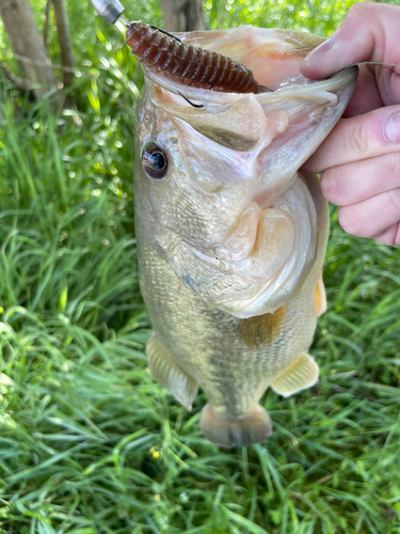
Question: open gripper how much for the soft plastic lure @ (189,62) in millimeters? Tell me briefly.
Answer: It's about 16mm across.

